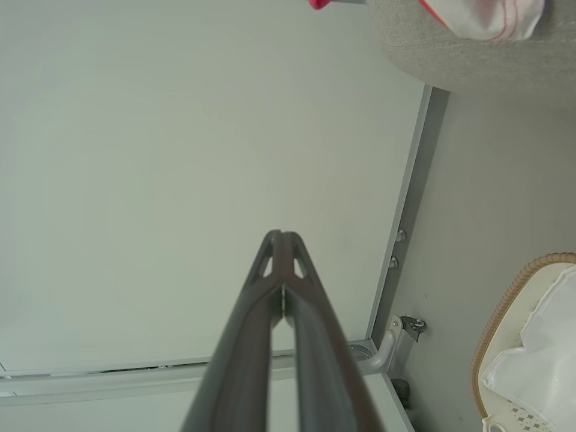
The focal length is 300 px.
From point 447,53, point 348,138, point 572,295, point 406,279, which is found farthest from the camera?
point 406,279

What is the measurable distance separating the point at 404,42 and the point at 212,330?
0.844 m

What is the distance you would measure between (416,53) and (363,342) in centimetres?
93.1

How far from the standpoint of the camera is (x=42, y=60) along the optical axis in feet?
1.641

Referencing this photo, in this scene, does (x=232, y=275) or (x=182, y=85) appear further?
(x=232, y=275)

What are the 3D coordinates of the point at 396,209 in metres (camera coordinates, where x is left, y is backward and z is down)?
(-0.283, -0.786, -0.018)

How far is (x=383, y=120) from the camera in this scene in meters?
0.669

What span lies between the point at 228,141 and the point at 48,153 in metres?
0.372

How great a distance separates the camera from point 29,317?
738mm

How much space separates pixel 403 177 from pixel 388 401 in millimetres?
603

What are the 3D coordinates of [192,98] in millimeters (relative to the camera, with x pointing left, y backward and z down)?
(192, -581, -237)

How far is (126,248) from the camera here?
696mm

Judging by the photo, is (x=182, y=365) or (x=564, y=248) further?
(x=182, y=365)

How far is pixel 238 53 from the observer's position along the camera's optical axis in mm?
561

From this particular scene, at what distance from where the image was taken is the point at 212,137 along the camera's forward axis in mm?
623

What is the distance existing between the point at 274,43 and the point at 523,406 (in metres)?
0.724

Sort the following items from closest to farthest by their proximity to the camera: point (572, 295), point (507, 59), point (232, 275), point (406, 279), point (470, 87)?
point (507, 59), point (470, 87), point (572, 295), point (232, 275), point (406, 279)

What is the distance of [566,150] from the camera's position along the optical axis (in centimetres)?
44.7

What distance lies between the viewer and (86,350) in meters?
0.827

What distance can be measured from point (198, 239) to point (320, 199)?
0.321 meters

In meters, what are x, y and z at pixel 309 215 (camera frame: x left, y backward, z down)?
(-0.053, -0.751, 0.000)

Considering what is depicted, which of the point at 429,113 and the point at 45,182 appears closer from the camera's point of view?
the point at 45,182

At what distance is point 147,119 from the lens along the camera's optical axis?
58.2cm
